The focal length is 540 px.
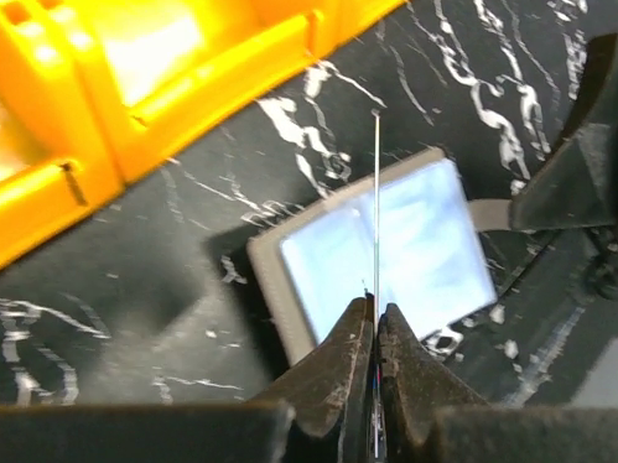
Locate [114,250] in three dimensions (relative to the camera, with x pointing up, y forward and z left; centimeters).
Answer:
(-0.9, 24.5, 8.3)

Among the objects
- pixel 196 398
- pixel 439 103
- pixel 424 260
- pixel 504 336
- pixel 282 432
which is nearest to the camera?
pixel 282 432

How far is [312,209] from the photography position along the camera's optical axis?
284 mm

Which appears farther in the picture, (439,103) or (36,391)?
(439,103)

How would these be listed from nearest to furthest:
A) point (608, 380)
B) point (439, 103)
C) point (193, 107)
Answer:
1. point (193, 107)
2. point (439, 103)
3. point (608, 380)

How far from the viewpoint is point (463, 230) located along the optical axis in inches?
12.46

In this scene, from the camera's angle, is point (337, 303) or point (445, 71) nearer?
point (337, 303)

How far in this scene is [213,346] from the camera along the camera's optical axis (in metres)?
0.27

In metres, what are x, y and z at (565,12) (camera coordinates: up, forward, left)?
(0.179, 0.414, -0.209)

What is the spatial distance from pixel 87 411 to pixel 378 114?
0.30 m

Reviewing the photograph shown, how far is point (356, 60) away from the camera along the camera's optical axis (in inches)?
12.24

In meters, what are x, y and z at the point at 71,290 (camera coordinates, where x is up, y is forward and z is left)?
(-0.025, 0.236, 0.097)

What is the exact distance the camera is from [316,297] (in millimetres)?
258

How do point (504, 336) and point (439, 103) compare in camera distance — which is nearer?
point (439, 103)

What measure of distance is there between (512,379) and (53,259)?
303 millimetres

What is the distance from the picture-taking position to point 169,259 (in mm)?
256

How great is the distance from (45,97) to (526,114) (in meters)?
0.33

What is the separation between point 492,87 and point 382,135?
109 millimetres

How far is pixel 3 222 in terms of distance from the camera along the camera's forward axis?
18.8cm

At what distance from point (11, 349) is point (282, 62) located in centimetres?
16.2

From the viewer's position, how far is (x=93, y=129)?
0.19 metres

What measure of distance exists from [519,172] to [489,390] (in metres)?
0.16

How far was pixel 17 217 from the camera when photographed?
0.629 ft
